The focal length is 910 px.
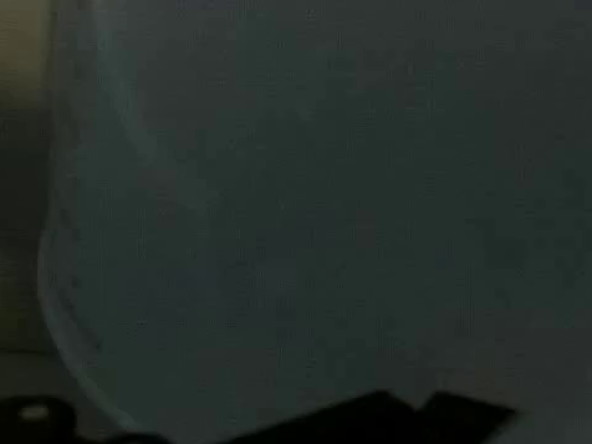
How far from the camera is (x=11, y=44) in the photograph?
0.897 feet

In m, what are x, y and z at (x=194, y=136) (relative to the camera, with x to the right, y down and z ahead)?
(-0.027, -0.023, 0.243)

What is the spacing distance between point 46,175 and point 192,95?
12.7cm

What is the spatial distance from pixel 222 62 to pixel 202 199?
0.120 feet

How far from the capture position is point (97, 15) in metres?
0.240

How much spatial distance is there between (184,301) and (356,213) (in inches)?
2.08

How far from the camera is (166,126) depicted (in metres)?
0.241

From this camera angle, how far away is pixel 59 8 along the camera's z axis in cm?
25.3

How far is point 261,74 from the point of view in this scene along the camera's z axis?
0.244 meters

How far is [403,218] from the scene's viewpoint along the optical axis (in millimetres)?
254

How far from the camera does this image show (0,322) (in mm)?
478

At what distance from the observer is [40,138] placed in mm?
323

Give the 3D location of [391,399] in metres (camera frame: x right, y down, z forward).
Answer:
(0.014, 0.027, 0.137)

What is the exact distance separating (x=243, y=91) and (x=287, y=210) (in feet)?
0.112
